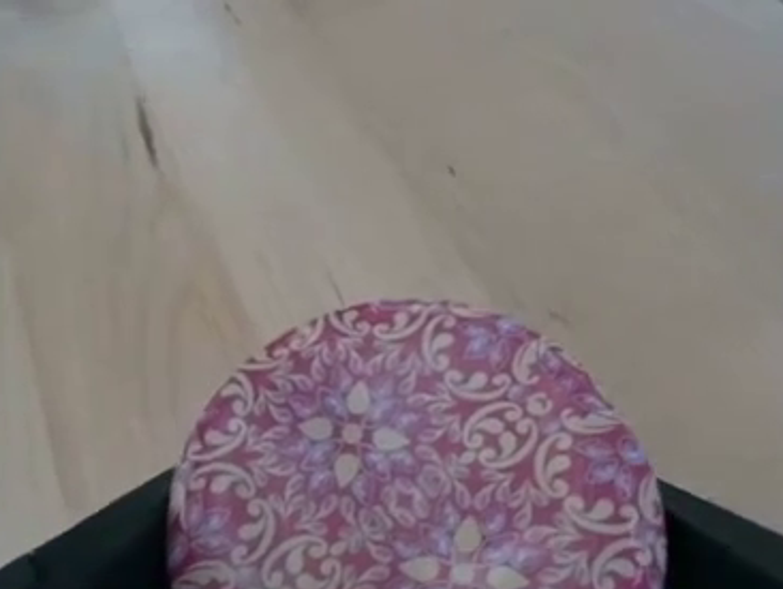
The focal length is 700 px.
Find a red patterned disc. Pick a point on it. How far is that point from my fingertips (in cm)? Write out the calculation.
Where the fingertips would meet: at (413, 502), depth ≈ 10.9 cm
Red patterned disc: at (418, 545), depth ≈ 8.1 cm
Forward = object depth - fingertip depth = 8.1 - 10.9 = -2.8 cm
Right of the fingertips ≈ -0.2 cm
Down from the fingertips ≈ 0.0 cm
Straight-line distance = sqrt(forward^2 + right^2 + down^2) = sqrt((-2.8)^2 + (-0.2)^2 + 0.0^2) = 2.8 cm
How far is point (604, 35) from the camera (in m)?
0.18
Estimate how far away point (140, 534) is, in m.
0.08
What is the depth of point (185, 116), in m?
0.18
